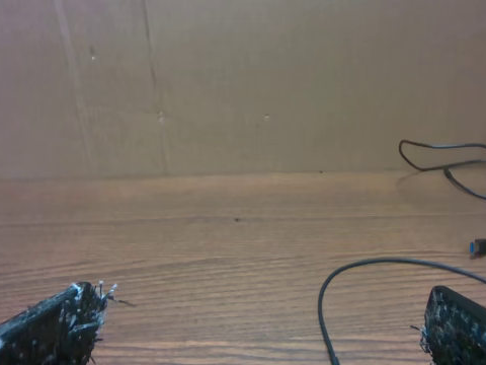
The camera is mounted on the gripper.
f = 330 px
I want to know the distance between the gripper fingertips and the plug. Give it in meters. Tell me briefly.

0.408m, roughly.

